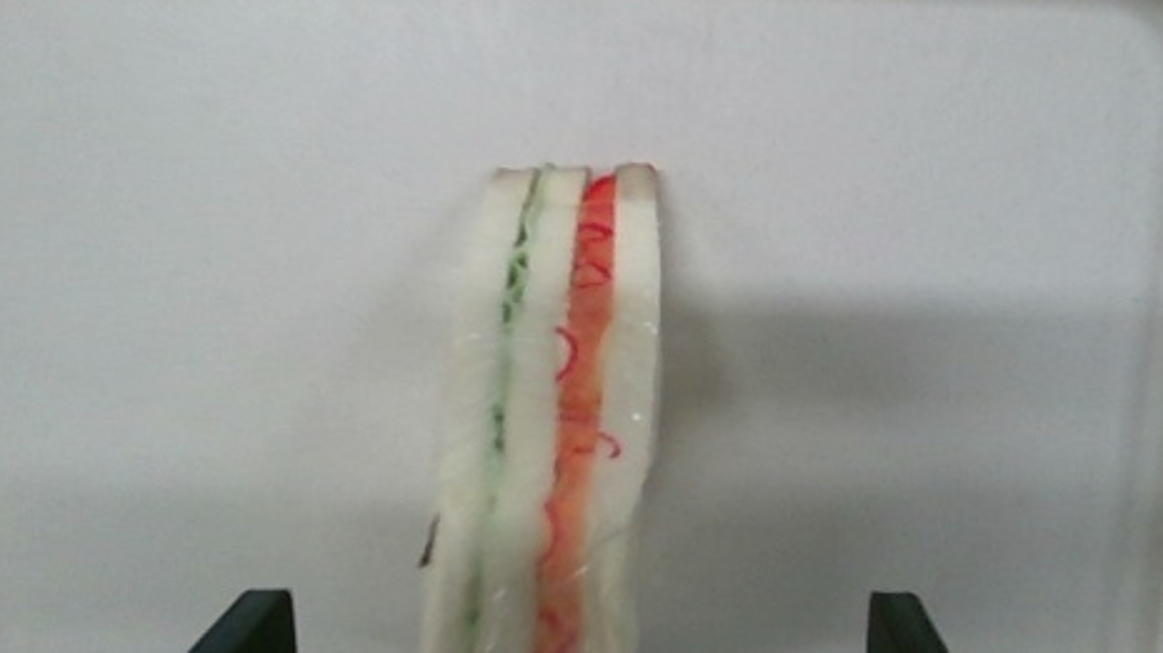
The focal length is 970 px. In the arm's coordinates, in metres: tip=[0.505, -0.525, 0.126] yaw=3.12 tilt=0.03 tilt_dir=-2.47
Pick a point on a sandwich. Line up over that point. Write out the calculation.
Sandwich: at (551, 461)
Spot straight below the gripper: (599, 508)
Gap right in the picture ≈ -0.010 m
Gap up in the picture ≈ 0.009 m
Picture right, in the arm's axes = (cos(yaw), sin(yaw)) = (cos(3.12), sin(3.12)) = (-1.000, 0.022)
Picture up, in the arm's axes = (-sin(yaw), cos(yaw)) = (-0.022, -1.000)
Move = gap right · picture right + gap up · picture up = -0.010 · (-1.000, 0.022) + 0.009 · (-0.022, -1.000) = (0.010, -0.009) m
New position = tip + move = (0.505, -0.525) + (0.010, -0.009) = (0.515, -0.534) m
Distance to move = √(0.010² + (-0.009)²) = 0.013 m
Lined up before moving (within 0.02 m)? 0.013 < 0.02, so yes
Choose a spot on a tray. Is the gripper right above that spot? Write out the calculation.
Tray: at (156, 308)
Spot straight below the gripper: (599, 508)
Gap right in the picture ≈ -0.128 m
Gap up in the picture ≈ 0.033 m
Picture right, in the arm's axes = (cos(yaw), sin(yaw)) = (cos(3.12), sin(3.12)) = (-1.000, 0.022)
Picture up, in the arm's axes = (-sin(yaw), cos(yaw)) = (-0.022, -1.000)
Move = gap right · picture right + gap up · picture up = -0.128 · (-1.000, 0.022) + 0.033 · (-0.022, -1.000) = (0.127, -0.036) m
New position = tip + move = (0.505, -0.525) + (0.127, -0.036) = (0.632, -0.561) m
Distance to move = √(0.127² + (-0.036)²) = 0.132 m
Lined up (within 0.02 m)? 0.132 ≥ 0.02, so no
